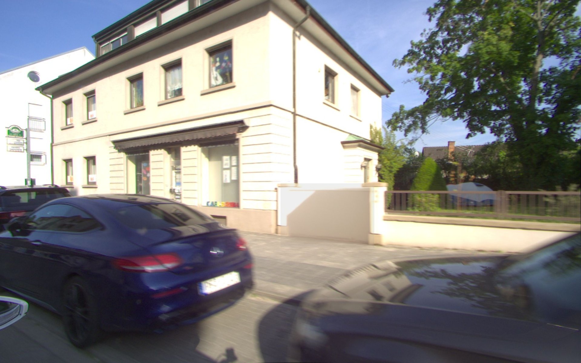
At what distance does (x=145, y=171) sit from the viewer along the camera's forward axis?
43.8 feet

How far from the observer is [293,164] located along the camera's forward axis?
32.3 feet

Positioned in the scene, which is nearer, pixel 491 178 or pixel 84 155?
pixel 84 155

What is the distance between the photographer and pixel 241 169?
952 cm

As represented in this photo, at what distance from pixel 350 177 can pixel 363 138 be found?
9.97 feet

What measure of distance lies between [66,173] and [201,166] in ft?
38.4

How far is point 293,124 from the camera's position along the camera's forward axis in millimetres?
9865

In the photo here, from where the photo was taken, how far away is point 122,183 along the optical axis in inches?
535

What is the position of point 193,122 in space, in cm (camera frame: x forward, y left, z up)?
(1078, 352, 225)

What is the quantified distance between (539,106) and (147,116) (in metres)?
18.4

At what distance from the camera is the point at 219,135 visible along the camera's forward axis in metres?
10.1

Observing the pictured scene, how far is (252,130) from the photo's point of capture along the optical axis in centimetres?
923

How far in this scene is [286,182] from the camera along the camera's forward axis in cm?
947

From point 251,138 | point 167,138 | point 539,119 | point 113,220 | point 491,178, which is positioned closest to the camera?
point 113,220

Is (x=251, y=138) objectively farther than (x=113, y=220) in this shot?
Yes

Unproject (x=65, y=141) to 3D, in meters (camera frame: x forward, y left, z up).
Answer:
(16.79, 12.74, 2.50)

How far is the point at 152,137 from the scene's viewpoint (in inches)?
465

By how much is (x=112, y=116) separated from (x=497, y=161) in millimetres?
23871

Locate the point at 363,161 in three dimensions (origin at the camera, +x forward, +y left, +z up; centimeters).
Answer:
(1334, -326, 111)

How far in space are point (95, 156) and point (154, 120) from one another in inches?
217

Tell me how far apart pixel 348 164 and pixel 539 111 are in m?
10.1

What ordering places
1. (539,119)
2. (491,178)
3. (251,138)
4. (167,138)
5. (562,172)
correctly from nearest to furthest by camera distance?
(251,138) < (167,138) < (539,119) < (562,172) < (491,178)

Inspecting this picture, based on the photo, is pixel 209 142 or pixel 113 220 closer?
pixel 113 220
